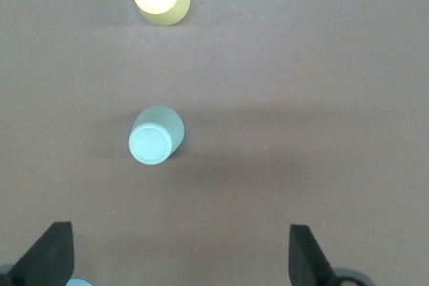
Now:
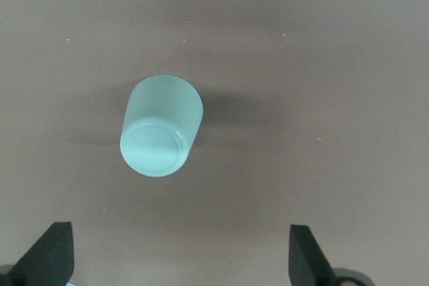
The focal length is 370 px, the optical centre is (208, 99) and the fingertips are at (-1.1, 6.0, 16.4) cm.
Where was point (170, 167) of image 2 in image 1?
[162, 157]
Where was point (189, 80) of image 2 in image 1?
[176, 110]
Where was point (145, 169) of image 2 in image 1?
[144, 159]
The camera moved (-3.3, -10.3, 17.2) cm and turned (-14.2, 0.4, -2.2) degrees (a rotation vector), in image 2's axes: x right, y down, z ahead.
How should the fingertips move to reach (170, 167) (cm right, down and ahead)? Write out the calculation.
Match in image 1: (162, 157)
Lens distortion: small
Corrected for the turn = (162, 157) rotated by (14.2, -0.4, 2.2) degrees = (159, 63)
Shift in y = 63 - 167 = -104 px
Pixels from centre = 63 - 99 = -36 px
Depth = (focal length · move down - pixels from centre · move ahead) / shift = (370 · (-10.3) - (-36) · 17.2) / (-104) = (-3811 - (-619.2)) / (-104) = -3191.8 / (-104) = 30.7 cm
Right of the camera = (x - centre x) · depth / focal length = (170 - 208) · 30.7 / 370 = -3.2 cm
Down from the camera = (y - centre y) · depth / focal length = (167 - 99) · 30.7 / 370 = 5.6 cm
Offset = (right, down, depth) - fingertips = (-3.2, 5.6, 30.7) - (-1.1, 6.0, 16.4) = (-2.1, -0.4, 14.3) cm
Between the fingers? no
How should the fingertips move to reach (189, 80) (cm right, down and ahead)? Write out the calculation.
Match in image 1: (176, 110)
Lens distortion: small
Corrected for the turn = (176, 110) rotated by (14.2, -0.4, 2.2) degrees = (174, 16)
Shift in y = 16 - 80 = -64 px
Pixels from centre = 16 - 99 = -83 px
Depth = (focal length · move down - pixels from centre · move ahead) / shift = (370 · (-10.3) - (-83) · 17.2) / (-64) = (-3811 - (-1427.6)) / (-64) = -2383.4 / (-64) = 37.2 cm
Right of the camera = (x - centre x) · depth / focal length = (189 - 208) · 37.2 / 370 = -1.9 cm
Down from the camera = (y - centre y) · depth / focal length = (80 - 99) · 37.2 / 370 = -1.9 cm
Offset = (right, down, depth) - fingertips = (-1.9, -1.9, 37.2) - (-1.1, 6.0, 16.4) = (-0.8, -7.9, 20.8) cm
Between the fingers? no
